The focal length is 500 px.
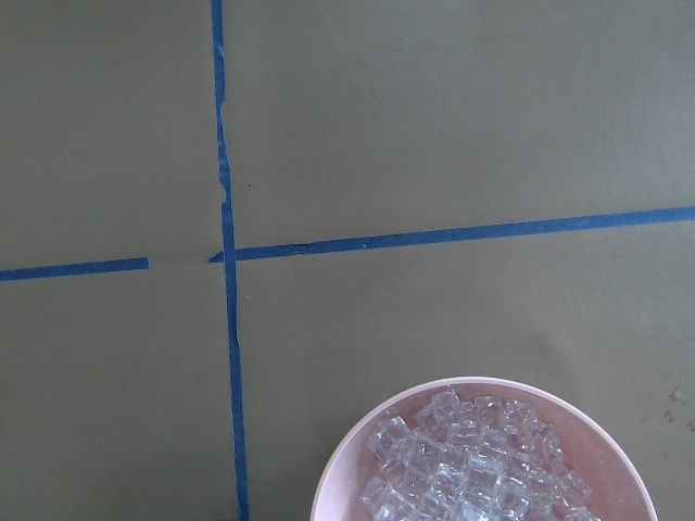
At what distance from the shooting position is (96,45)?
0.45m

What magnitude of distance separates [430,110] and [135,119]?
0.26 meters

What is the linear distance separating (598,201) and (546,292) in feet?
0.27

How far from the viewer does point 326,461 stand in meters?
0.40

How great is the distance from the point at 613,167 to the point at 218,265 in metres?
0.32

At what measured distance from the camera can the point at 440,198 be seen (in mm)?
403

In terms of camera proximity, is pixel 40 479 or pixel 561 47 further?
pixel 40 479

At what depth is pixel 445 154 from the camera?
40.4 cm

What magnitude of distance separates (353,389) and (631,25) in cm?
36.0

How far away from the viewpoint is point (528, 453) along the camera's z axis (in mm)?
347

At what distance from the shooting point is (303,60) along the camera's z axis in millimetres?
423

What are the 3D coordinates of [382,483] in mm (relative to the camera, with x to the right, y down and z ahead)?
(24, 162, 361)

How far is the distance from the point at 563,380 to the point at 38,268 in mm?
453

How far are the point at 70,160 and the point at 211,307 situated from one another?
0.615ft

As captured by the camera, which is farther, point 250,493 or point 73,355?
point 73,355

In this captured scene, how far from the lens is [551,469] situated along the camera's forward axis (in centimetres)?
34.5

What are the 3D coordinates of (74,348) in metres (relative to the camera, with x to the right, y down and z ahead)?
(-0.240, 0.079, 0.438)

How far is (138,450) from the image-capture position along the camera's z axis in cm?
42.6

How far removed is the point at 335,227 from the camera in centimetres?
41.3

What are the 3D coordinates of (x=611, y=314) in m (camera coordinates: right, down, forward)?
(0.200, 0.042, 0.381)

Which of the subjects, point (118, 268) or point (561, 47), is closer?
point (561, 47)
